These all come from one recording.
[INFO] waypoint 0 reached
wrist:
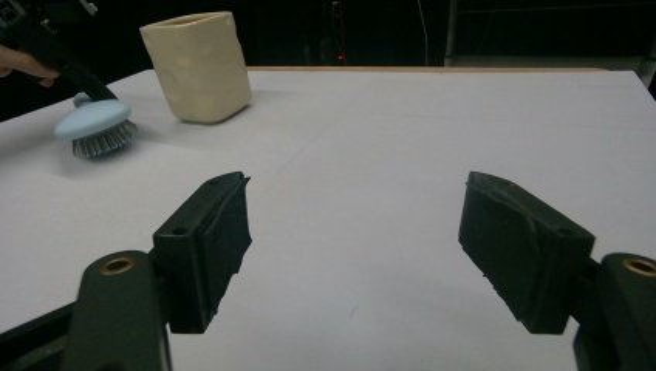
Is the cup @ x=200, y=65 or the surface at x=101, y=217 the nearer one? The surface at x=101, y=217
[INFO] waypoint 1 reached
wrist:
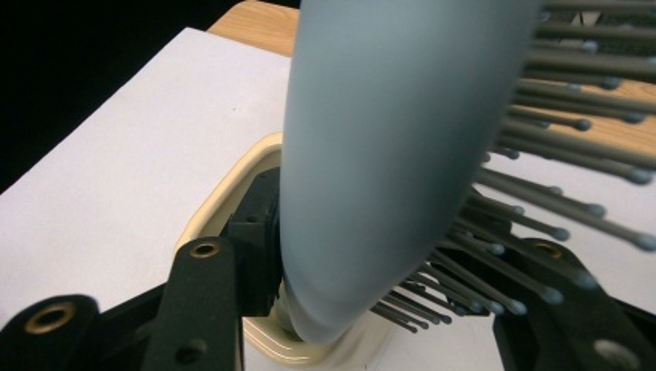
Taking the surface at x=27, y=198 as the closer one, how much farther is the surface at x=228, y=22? Around 5.0 inches
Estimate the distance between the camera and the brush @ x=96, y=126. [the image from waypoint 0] Around 12.6 inches
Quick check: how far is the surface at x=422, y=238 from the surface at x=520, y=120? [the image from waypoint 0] Around 7.4 inches
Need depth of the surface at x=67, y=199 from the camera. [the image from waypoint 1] Around 12.5 inches
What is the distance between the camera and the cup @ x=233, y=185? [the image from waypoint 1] Around 6.0 inches
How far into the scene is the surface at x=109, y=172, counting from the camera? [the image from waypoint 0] Around 12.5 inches
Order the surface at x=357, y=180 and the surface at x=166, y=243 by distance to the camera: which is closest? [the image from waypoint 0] The surface at x=166, y=243
